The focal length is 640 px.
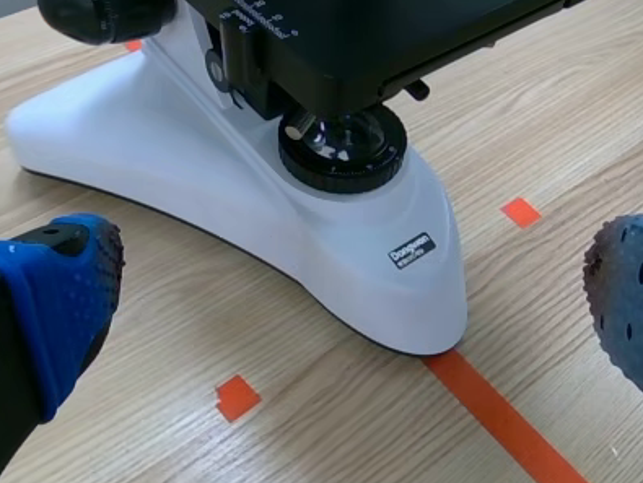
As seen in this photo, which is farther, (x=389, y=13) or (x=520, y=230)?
(x=520, y=230)

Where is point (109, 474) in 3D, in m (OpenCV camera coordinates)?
(-0.099, 0.109, 0.293)

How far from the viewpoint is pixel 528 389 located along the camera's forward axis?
334 mm

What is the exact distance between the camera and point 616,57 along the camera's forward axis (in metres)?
0.526

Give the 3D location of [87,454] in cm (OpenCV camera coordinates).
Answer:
(-11.1, 10.1, 29.9)

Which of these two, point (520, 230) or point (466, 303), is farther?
point (520, 230)

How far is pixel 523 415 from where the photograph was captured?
32.5cm

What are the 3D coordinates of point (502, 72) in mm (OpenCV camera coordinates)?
(141, -132, 505)

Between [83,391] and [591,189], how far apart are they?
0.338 metres

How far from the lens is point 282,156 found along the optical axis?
323 mm

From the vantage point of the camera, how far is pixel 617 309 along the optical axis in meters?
0.109

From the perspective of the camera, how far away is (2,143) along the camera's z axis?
16.71 inches

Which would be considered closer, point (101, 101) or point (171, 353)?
point (171, 353)

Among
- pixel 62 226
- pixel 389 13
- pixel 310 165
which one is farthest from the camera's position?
pixel 310 165

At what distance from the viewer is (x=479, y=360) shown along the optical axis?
13.53 inches

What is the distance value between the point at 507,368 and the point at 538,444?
0.139 feet

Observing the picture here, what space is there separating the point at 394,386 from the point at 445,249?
0.075 meters

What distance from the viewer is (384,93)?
0.217 meters

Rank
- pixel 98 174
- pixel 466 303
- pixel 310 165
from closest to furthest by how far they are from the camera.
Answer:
pixel 310 165 → pixel 466 303 → pixel 98 174

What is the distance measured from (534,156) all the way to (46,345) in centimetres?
40.4

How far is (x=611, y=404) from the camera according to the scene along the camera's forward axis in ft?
1.089

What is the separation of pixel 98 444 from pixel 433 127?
303mm

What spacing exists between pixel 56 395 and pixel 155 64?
31.7 centimetres
